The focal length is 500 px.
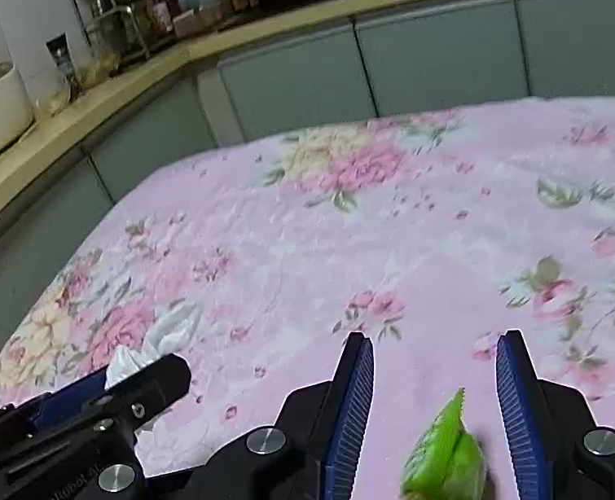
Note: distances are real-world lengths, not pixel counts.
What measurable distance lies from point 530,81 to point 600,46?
0.184 metres

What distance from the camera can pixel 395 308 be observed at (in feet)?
1.002

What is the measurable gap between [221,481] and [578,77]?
114.8 centimetres

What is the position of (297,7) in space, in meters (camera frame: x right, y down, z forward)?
(-0.047, -0.564, 1.090)

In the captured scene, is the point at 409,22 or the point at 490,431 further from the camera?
the point at 409,22

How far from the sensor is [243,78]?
118.4cm

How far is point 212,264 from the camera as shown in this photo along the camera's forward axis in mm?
423

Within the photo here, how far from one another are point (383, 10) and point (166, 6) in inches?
30.56

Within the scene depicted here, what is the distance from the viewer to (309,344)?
12.08 inches

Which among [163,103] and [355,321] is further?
[163,103]

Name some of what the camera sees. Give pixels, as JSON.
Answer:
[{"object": "green packet", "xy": [445, 475]}]

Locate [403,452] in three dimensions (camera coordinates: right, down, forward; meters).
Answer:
(0.042, 0.097, 0.223)

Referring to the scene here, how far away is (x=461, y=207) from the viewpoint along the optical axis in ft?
1.184

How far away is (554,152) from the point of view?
37.8 cm

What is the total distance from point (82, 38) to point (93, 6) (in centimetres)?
10.1

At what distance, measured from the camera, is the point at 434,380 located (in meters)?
0.250

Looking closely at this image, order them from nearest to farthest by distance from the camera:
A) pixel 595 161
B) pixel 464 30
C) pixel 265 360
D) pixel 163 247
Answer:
pixel 265 360
pixel 595 161
pixel 163 247
pixel 464 30

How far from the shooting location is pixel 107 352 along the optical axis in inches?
14.70
